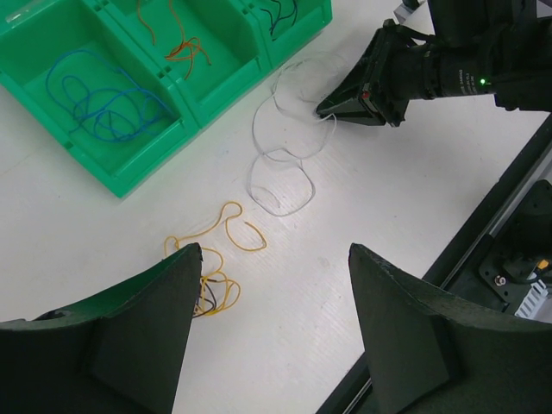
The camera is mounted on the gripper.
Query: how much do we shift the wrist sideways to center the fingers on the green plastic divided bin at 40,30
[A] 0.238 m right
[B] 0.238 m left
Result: [B]
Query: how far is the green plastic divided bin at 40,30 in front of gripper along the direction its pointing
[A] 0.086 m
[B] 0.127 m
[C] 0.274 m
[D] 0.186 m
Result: [C]
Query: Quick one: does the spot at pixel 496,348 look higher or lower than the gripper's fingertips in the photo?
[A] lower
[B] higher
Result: [A]
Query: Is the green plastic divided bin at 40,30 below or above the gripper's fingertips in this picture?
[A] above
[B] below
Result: [A]
